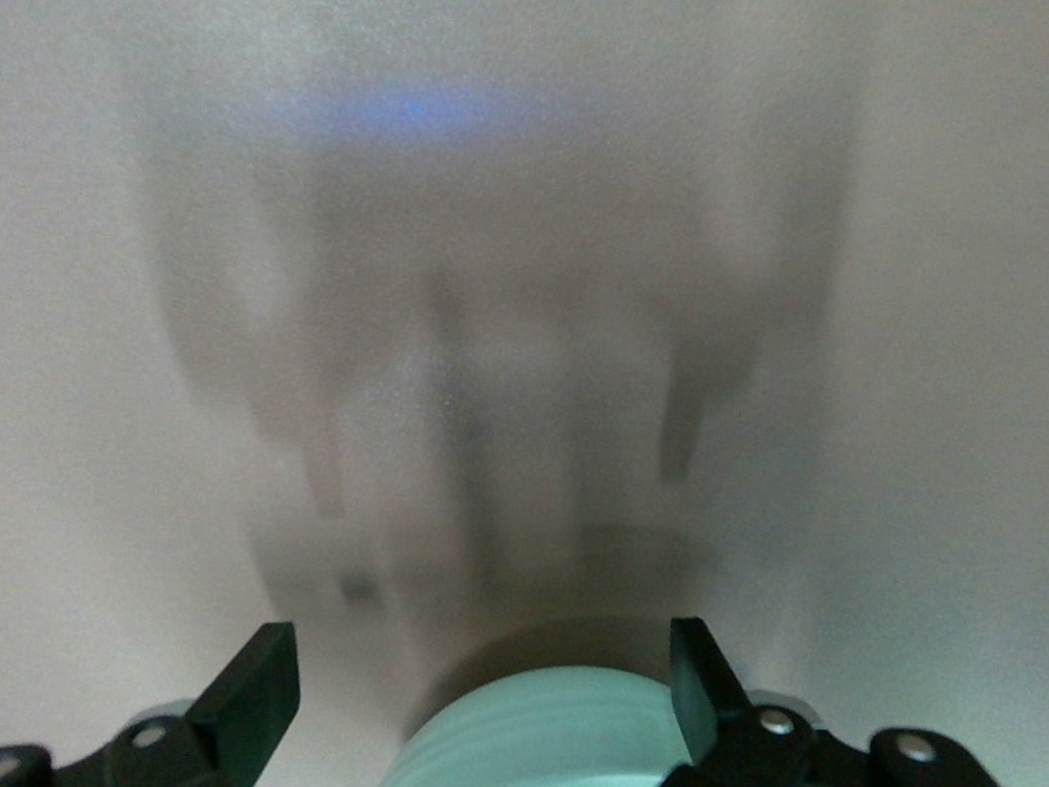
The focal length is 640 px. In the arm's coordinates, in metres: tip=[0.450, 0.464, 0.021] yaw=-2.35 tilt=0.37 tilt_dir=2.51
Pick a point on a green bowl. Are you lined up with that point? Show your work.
Green bowl: at (558, 728)
Going straight down, the gripper lands at: (485, 560)
Offset right in the picture: about 0.018 m
Offset up in the picture: about -0.023 m
Picture right, in the arm's axes = (cos(yaw), sin(yaw)) = (cos(-2.35), sin(-2.35)) = (-0.703, -0.711)
Picture up, in the arm's axes = (-sin(yaw), cos(yaw)) = (0.711, -0.703)
Move = offset right * picture right + offset up * picture up = 0.018 * (-0.703, -0.711) + (-0.023) * (0.711, -0.703) = (-0.029, 0.003) m
Goal = tip + move = (0.450, 0.464) + (-0.029, 0.003) = (0.421, 0.467) m
Distance to move = sqrt((-0.029)^2 + 0.003^2) = 0.029 m
Lined up (within 0.02 m)? 0.029 >= 0.02, so no
